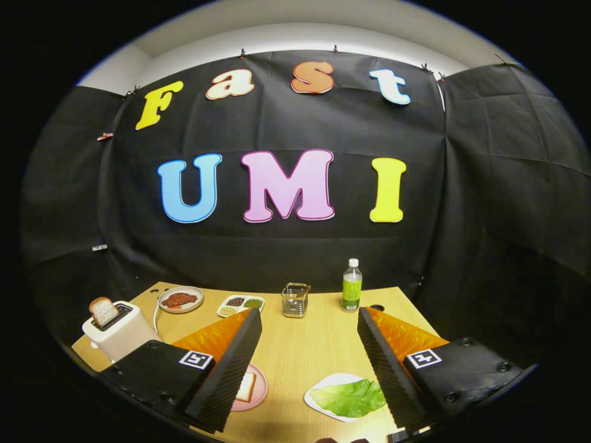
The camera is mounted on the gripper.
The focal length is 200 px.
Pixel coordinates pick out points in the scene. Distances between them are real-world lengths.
- measured distance pixel (466, 262) to pixel (205, 125): 141.7 centimetres
- viewer distance to pixel (233, 87): 74.3 centimetres
- pixel (406, 127) observed depth: 76.1 centimetres
- pixel (174, 128) distance from viewpoint: 76.4 centimetres
- pixel (244, 297) range from camera: 72.5 centimetres
